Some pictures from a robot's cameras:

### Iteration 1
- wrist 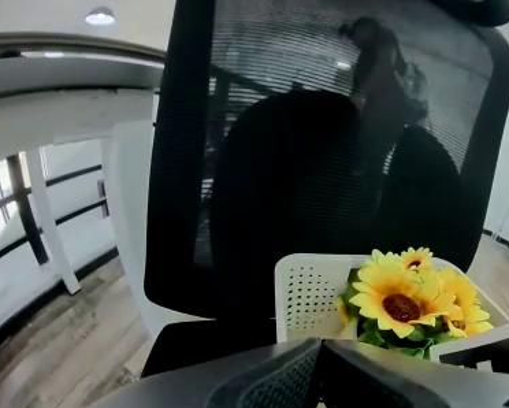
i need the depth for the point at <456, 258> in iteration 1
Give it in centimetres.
20.2 centimetres.

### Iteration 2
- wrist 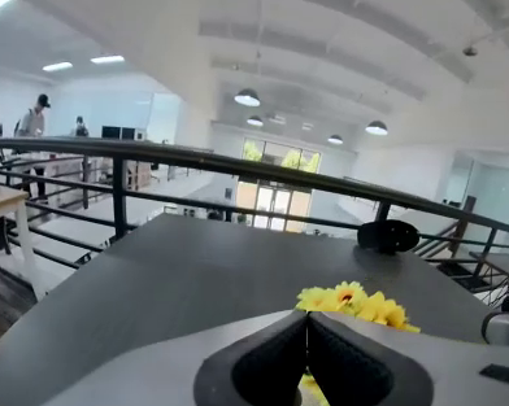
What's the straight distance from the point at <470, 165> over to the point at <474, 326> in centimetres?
585.7 centimetres.
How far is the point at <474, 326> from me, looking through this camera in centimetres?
25.5 centimetres.
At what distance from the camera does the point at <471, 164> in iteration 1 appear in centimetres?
18.4 centimetres.
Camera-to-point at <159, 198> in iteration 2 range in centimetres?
98.2 centimetres.
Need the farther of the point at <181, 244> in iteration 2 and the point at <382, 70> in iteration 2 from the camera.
The point at <382, 70> in iteration 2.
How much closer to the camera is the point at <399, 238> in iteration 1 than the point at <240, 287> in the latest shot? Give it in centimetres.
25.5 centimetres.
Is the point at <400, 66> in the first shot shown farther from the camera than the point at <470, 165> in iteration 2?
Nope.
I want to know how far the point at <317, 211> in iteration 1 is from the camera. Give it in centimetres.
22.1 centimetres.
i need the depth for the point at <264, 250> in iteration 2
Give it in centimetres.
67.3 centimetres.
